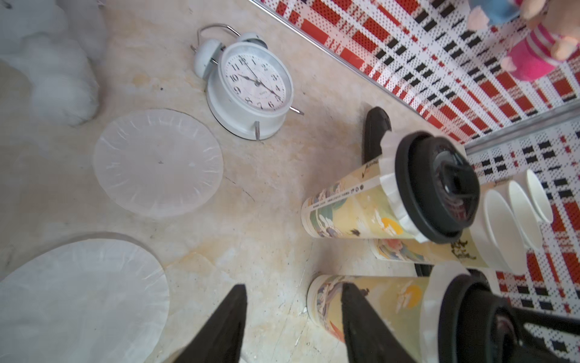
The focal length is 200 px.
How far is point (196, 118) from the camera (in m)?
0.263
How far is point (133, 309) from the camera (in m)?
0.183
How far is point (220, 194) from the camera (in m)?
0.252
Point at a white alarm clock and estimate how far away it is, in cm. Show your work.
Position in the image: (250, 87)
Edges: (206, 95), (282, 63)
Size in the image = sqrt((282 - 206)^2 + (95 - 63)^2) = 82 px
True size ≈ 11.4 cm
Distance = focal length * true size / size in the image = 200 * 11.4 / 82 = 27.8 cm
